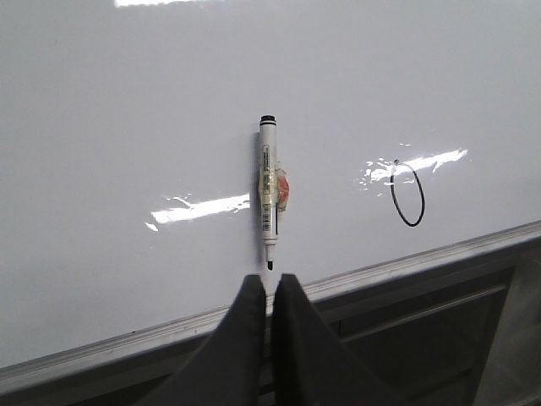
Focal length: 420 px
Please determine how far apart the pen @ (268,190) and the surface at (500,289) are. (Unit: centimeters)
I get 39.6 centimeters.
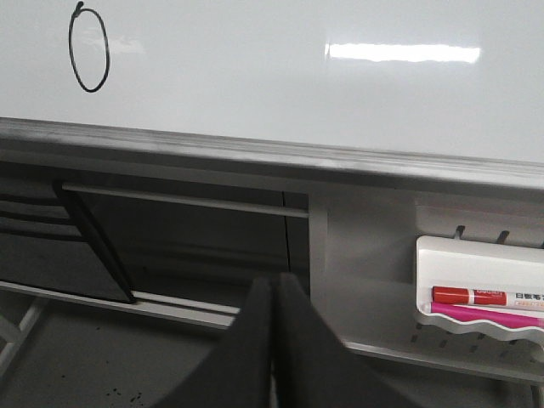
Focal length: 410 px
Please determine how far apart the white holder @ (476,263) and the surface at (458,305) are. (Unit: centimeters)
I get 4.7 centimeters.
